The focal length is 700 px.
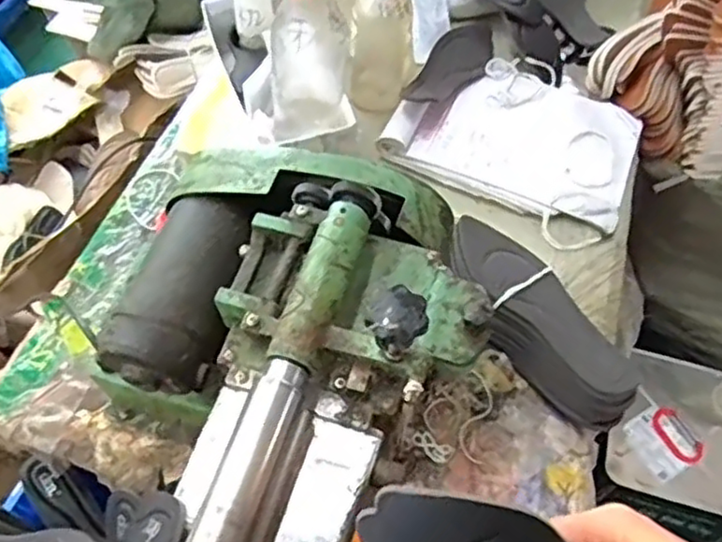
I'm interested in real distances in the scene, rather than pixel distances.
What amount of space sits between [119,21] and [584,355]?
1.035 m

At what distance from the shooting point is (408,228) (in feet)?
1.852

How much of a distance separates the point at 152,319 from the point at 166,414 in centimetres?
19.1

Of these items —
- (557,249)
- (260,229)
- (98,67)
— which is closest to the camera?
(260,229)

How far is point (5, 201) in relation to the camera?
1.237 meters

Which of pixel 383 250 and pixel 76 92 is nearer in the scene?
pixel 383 250

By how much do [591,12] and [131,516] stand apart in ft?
3.114

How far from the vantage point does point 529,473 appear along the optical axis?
2.243 feet

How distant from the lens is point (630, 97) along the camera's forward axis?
943 millimetres

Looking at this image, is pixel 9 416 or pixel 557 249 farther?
pixel 557 249

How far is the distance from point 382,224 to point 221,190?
14.3 cm

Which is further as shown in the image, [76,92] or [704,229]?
[76,92]

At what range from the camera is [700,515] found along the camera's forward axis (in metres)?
1.031

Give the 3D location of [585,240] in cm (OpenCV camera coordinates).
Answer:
(27.2, -3.7, 84.0)

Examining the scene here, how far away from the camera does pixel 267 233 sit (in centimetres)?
54.5

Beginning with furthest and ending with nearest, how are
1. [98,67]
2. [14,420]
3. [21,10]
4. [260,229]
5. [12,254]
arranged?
1. [21,10]
2. [98,67]
3. [12,254]
4. [14,420]
5. [260,229]

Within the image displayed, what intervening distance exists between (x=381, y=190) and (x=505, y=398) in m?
0.279

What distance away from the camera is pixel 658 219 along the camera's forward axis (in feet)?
3.446

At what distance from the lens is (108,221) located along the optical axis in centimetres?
83.5

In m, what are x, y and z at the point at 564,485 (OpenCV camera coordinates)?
(0.199, 0.209, 0.678)

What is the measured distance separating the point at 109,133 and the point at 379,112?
2.410ft

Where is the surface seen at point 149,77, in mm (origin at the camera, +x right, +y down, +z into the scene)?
(-405, -371, 1329)

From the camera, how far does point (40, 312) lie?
76.8 cm
